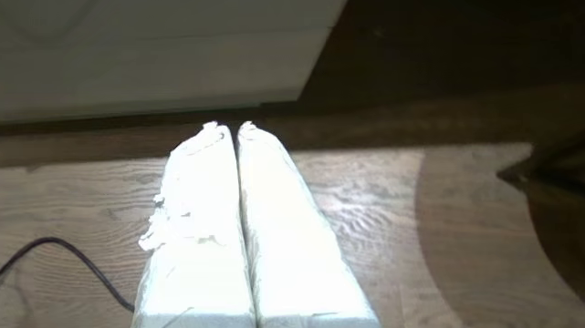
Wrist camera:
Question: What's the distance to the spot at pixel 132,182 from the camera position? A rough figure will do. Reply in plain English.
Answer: Measured from the camera, the spot at pixel 132,182 is 97 cm away.

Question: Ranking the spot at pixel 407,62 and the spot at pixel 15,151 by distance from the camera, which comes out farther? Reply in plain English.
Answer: As for the spot at pixel 407,62 and the spot at pixel 15,151, the farther away is the spot at pixel 407,62.

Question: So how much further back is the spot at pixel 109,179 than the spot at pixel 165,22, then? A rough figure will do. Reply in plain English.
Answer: Seen from the camera, the spot at pixel 109,179 lies further off than the spot at pixel 165,22 by about 31 cm.

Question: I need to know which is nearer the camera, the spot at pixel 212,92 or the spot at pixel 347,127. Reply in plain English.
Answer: Of the two, the spot at pixel 212,92 and the spot at pixel 347,127, the one nearest the camera is the spot at pixel 212,92.

